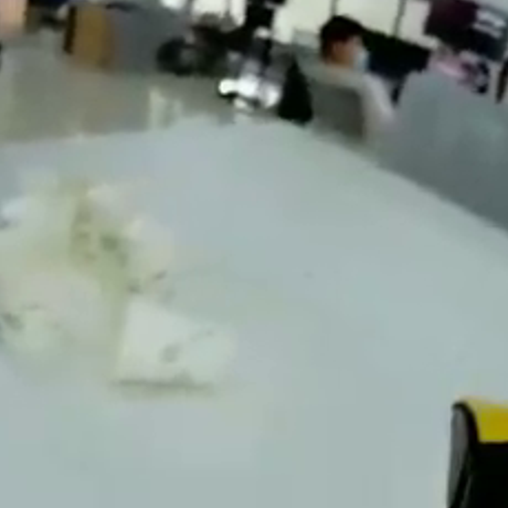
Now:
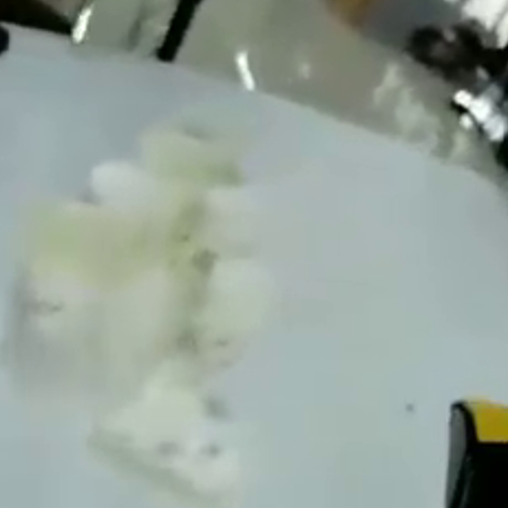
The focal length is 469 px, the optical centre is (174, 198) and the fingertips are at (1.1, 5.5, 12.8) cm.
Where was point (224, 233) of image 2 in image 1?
[113, 214]
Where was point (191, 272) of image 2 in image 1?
[105, 253]
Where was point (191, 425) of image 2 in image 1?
[176, 325]
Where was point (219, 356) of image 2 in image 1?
[161, 288]
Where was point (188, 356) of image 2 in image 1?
[141, 295]
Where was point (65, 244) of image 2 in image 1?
[14, 258]
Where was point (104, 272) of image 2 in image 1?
[51, 266]
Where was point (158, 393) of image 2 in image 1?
[142, 318]
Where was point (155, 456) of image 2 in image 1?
[160, 365]
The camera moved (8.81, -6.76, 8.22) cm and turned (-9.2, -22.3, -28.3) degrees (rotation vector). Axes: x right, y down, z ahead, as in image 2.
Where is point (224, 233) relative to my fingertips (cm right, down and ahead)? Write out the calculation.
Same point in image 1: (113, 214)
Lens distortion: small
Corrected for the turn = (113, 214) rotated by (9.2, 22.3, 28.3) degrees = (311, 154)
Shift in x = 311 − 224 = 87 px
Pixels from centre = 311 − 174 = 137 px
Depth = (focal length × move right − pixels from centre × move ahead) / shift = (469 × 8.81 − 137 × 8.22) / 87 = (4131.89 − 1126.14) / 87 = 3005.75 / 87 = 34.5 cm
Right of the camera = (x − centre x) × depth / focal length = (224 − 174) × 34.5 / 469 = 3.7 cm
Down from the camera = (y − centre y) × depth / focal length = (233 − 198) × 34.5 / 469 = 2.6 cm
From the fingertips = (right, down, depth) − fingertips = (3.7, 2.6, 34.5) − (1.1, 5.5, 12.8) = (2.6, -2.9, 21.7) cm
Between the fingers? no
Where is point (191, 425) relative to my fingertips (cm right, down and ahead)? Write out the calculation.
Same point in image 1: (176, 325)
Lens distortion: too large to triangulate
Depth by eye ≈ 25.4 cm
Right of the camera ≈ 1.0 cm
Down from the camera ≈ 13.4 cm
From the fingertips = (right, down, depth) − fingertips = (1.0, 13.4, 25.4) − (1.1, 5.5, 12.8) = (-0.1, 7.9, 12.6) cm
Between the fingers? no
